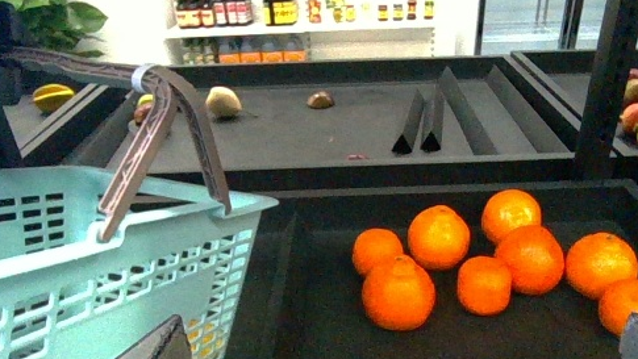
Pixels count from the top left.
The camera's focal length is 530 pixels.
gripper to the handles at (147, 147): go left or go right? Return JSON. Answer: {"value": "left"}
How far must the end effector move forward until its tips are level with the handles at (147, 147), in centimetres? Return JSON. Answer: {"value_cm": 23.2}
